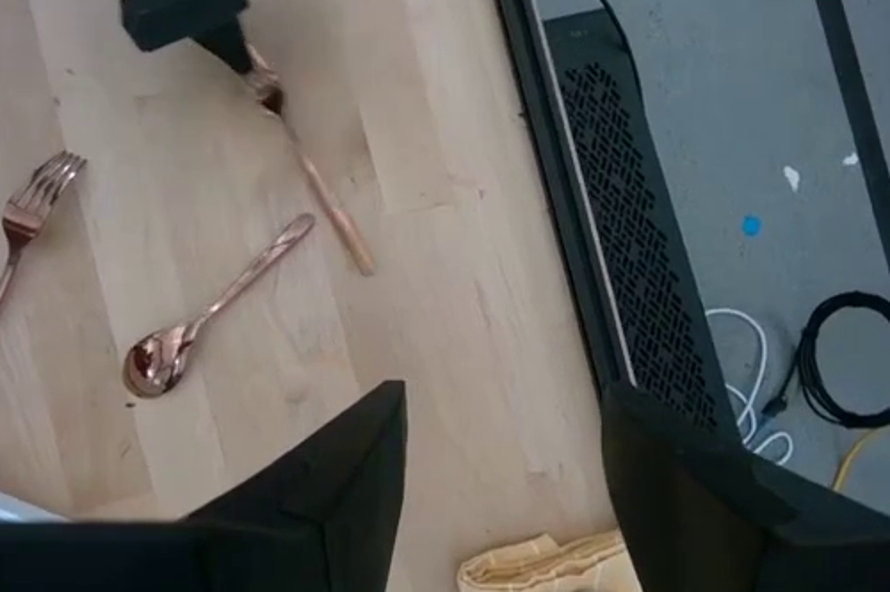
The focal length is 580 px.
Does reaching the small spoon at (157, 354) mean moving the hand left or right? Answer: left
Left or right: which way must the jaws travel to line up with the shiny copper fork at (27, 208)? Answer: left
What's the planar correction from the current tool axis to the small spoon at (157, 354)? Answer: 19.5 cm left and 10.1 cm down
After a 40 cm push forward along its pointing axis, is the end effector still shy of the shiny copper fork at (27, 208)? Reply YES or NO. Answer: NO
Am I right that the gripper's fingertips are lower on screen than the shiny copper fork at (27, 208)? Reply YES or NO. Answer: YES
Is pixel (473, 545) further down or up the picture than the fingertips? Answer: down
